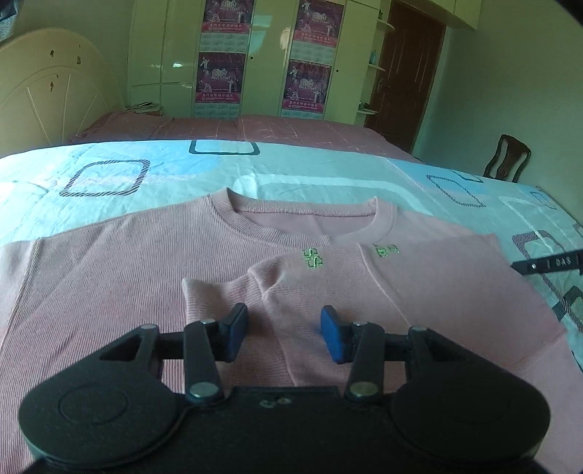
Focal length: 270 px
(1) Judge whether point 479,257 lies more than 0.2 m away from the camera. Return a boolean.
Solution: True
(2) Estimate the distance from the camera to point 219,94. Give it in metres.
Solution: 1.91 m
(3) For this image, determine the depth of point 368,68. Give it in metres.
Solution: 2.20 m
